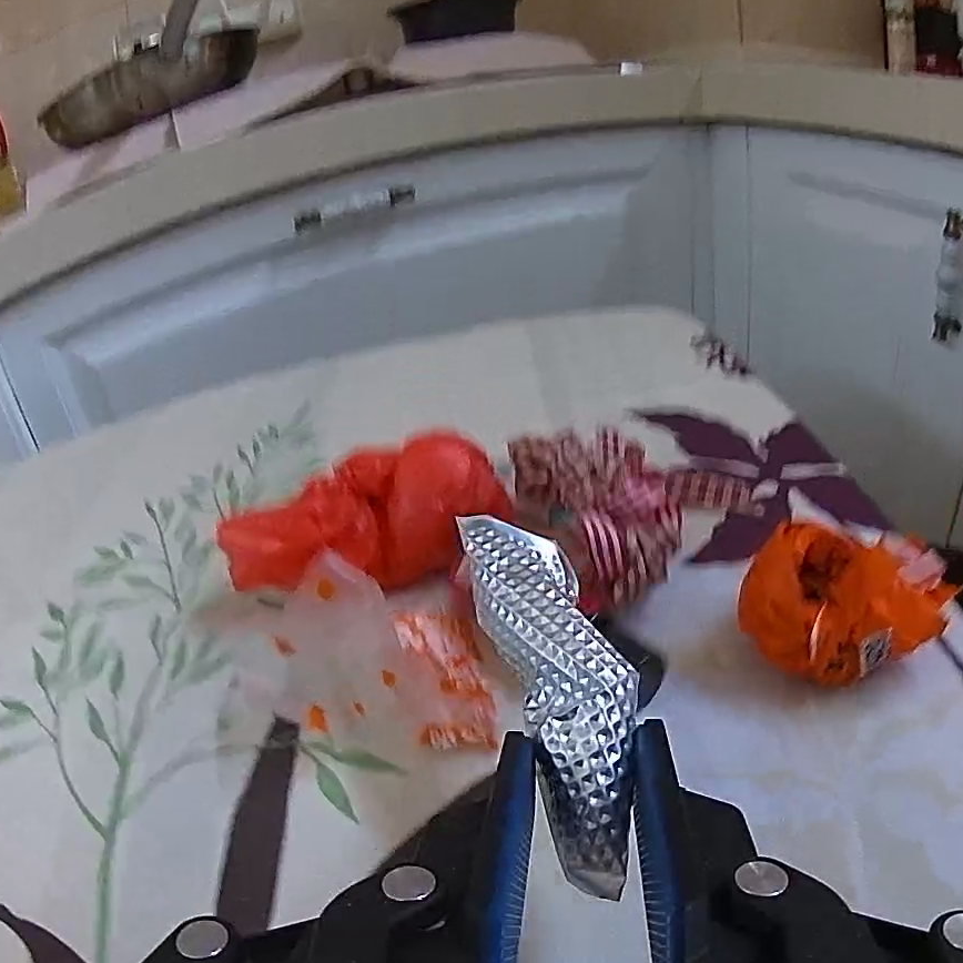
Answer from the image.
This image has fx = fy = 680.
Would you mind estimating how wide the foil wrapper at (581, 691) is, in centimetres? roughly 2.2 centimetres
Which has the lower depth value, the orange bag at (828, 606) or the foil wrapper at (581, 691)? the foil wrapper
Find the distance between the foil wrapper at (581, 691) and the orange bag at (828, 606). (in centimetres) roughly 7.7 centimetres
